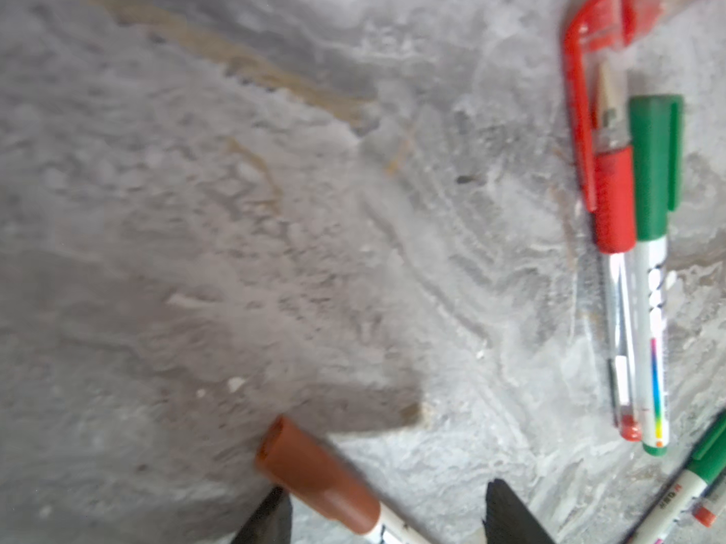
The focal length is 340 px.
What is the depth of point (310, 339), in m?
0.09
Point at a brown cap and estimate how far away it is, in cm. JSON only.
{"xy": [294, 462], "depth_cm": 8.8}
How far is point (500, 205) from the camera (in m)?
0.10
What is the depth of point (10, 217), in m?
0.06
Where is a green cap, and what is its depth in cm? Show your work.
Pixel: (654, 111)
Endpoints: (634, 168), (682, 166)
Span in the image = √((682 − 634)² + (168 − 166)²) = 48 px
Physical span ≈ 1.5 cm
Distance = focal length × physical span ÷ span in the image = 340 × 1.5 ÷ 48 = 10.6 cm
